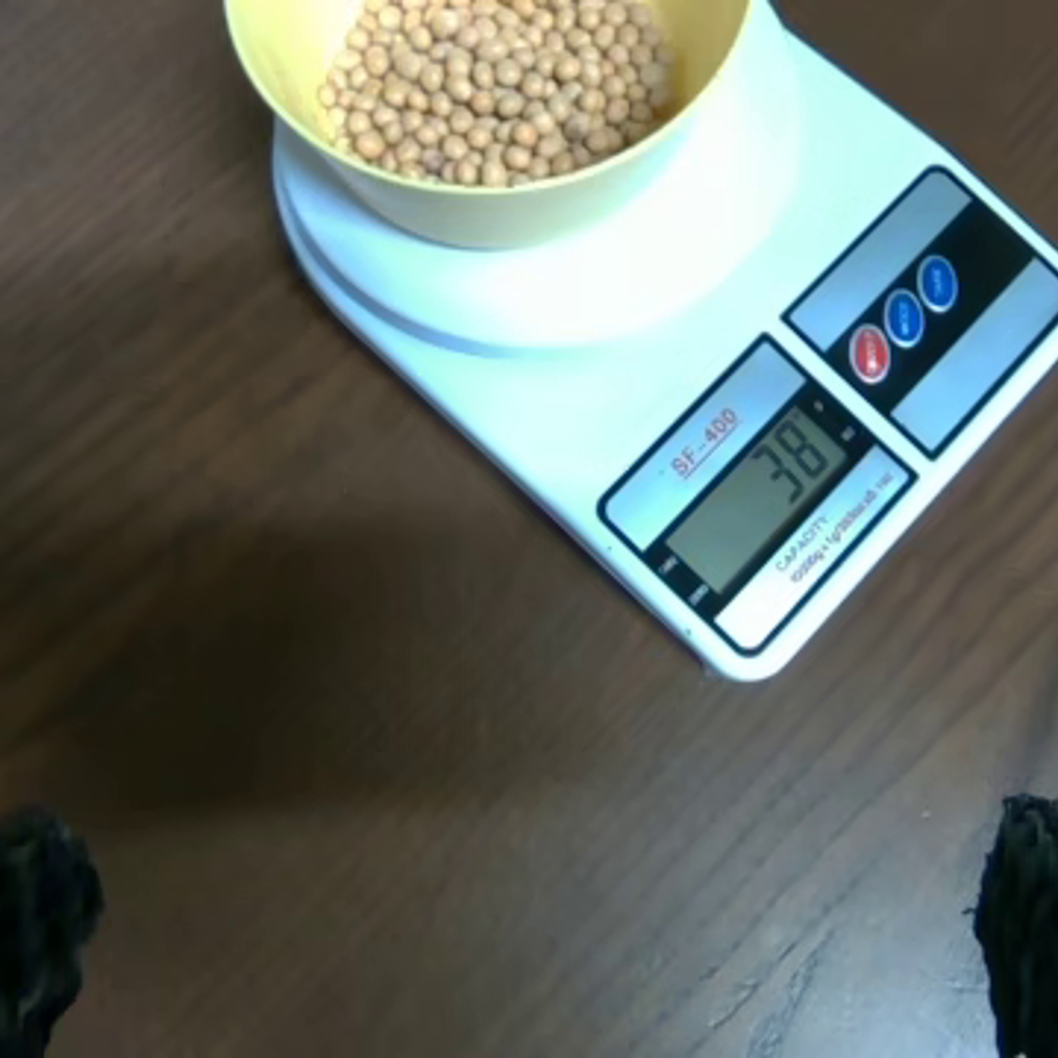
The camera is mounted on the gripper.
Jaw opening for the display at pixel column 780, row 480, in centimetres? About 2.0 cm
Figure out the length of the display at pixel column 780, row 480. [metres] About 0.051 m
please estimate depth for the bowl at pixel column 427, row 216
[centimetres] About 21.3 cm
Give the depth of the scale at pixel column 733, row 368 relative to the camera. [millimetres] About 252 mm
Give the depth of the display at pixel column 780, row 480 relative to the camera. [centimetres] About 24.6 cm
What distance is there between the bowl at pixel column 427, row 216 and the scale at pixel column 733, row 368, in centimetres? About 8.9 cm
